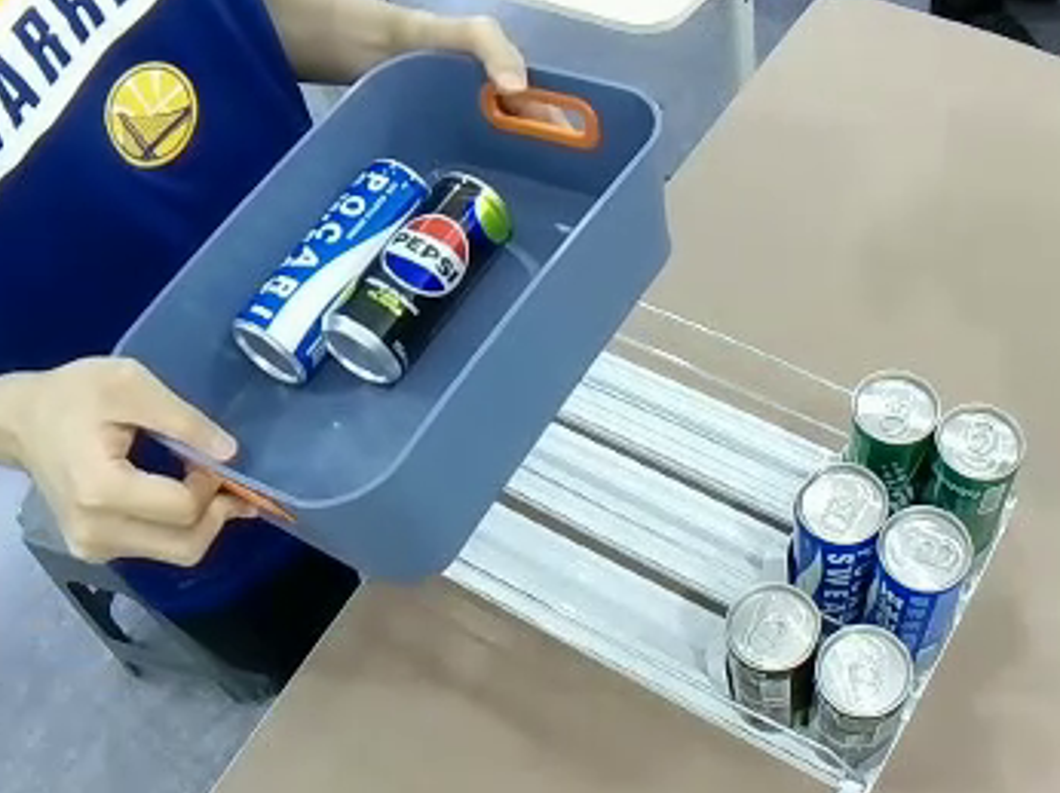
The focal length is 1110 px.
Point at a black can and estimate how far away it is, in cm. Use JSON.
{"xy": [430, 258], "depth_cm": 55.9}
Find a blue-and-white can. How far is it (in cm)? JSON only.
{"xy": [920, 549], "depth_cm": 57.6}
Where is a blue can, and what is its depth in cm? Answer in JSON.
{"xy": [280, 326], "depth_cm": 55.5}
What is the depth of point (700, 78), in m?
2.242
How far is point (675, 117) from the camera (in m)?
2.186
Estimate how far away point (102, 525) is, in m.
0.490
